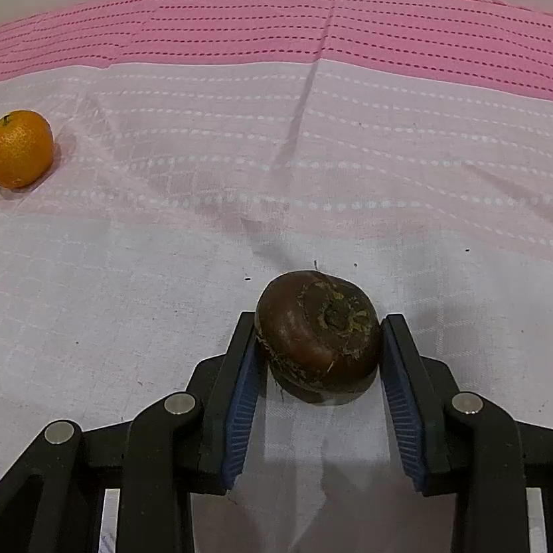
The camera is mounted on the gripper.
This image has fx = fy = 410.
the dark brown wrinkled round fruit at <316, 324> width estimate (metres) = 0.03
the dark brown wrinkled round fruit at <316, 324> z-depth (metres) = 0.10
